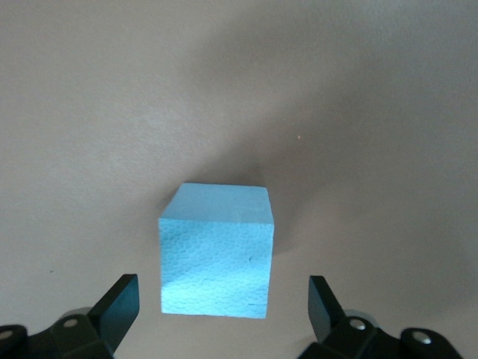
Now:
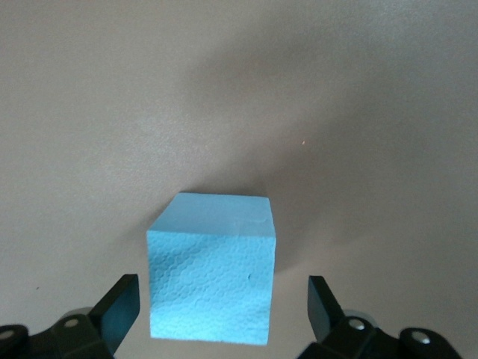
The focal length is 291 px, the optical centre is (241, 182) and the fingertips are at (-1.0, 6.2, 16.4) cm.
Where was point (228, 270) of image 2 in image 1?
[231, 253]
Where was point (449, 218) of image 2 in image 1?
[430, 206]
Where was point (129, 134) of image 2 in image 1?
[137, 128]
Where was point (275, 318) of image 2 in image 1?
[273, 293]
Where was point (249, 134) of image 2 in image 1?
[248, 130]
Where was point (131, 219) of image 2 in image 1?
[138, 207]
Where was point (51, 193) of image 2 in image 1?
[62, 183]
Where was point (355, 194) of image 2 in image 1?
[346, 184]
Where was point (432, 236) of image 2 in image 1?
[414, 222]
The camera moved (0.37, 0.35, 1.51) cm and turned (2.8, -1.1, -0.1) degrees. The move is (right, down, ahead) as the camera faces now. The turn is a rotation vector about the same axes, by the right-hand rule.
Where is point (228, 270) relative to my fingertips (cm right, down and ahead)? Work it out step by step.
In image 1: (231, 253)
Lens distortion: small
Without the rotation = (231, 253) rotated by (-2.8, 1.1, 0.1) degrees = (236, 268)
Parallax in x = 236 - 228 = 8 px, too small to triangulate
Depth by eye ≈ 13.5 cm
Right of the camera = (x - centre x) * depth / focal length = (228 - 241) * 13.5 / 291 = -0.6 cm
Down from the camera = (y - centre y) * depth / focal length = (270 - 182) * 13.5 / 291 = 4.1 cm
Offset = (right, down, depth) - fingertips = (-0.6, 4.1, 13.5) - (-1.0, 6.2, 16.4) = (0.4, -2.1, -2.9) cm
Between the fingers? no
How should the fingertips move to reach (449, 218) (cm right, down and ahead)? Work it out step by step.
In image 1: (430, 206)
Lens distortion: small
Without the rotation = (430, 206) rotated by (-2.8, 1.1, 0.1) degrees = (439, 221)
Parallax in x = 439 - 449 = -10 px
Pixels from centre = 439 - 241 = 198 px
Depth = (focal length * move right - pixels from centre * move ahead) / parallax = (291 * 0.37 - 198 * 1.51) / (-10) = (107.67 - 298.98) / (-10) = -191.31 / (-10) = 19.1 cm
Right of the camera ≈ 13.8 cm
Down from the camera ≈ 2.4 cm
Offset = (right, down, depth) - fingertips = (13.8, 2.4, 19.1) - (-1.0, 6.2, 16.4) = (14.8, -3.8, 2.7) cm
Between the fingers? no
